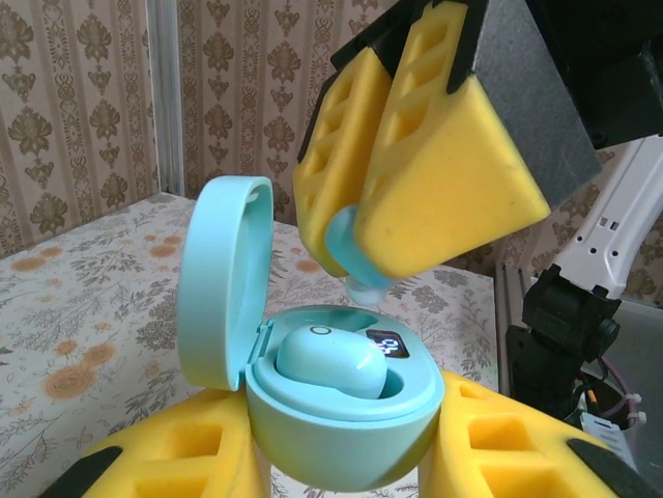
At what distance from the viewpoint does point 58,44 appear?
622 millimetres

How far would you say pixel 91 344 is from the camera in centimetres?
45.7

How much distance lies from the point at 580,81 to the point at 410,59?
5.2cm

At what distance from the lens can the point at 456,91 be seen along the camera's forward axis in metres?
0.077

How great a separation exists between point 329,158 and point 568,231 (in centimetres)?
73.2

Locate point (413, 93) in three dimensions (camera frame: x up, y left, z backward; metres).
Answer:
(0.035, -0.018, -0.090)

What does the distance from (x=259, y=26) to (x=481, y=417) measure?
820 millimetres

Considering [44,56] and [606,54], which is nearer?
[606,54]

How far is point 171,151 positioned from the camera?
0.888 meters

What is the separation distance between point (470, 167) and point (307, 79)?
0.740m

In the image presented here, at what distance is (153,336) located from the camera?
48.2 cm

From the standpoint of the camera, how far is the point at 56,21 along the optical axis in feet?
2.008

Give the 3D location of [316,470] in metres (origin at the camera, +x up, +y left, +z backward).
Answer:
(-0.037, 0.003, -0.067)

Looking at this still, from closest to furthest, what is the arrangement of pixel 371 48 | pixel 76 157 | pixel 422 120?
pixel 422 120
pixel 371 48
pixel 76 157

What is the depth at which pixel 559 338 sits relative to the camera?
1.389 feet

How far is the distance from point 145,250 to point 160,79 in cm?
39.0

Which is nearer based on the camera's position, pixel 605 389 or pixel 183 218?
pixel 605 389

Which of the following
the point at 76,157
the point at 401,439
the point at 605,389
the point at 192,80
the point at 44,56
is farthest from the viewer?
the point at 192,80

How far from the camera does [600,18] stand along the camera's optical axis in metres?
0.100

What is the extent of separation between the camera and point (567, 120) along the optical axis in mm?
93

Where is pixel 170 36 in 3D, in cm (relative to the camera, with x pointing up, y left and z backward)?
(41.8, 32.4, -78.7)

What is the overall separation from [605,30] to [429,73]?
5.1 cm

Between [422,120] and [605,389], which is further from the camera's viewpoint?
[605,389]
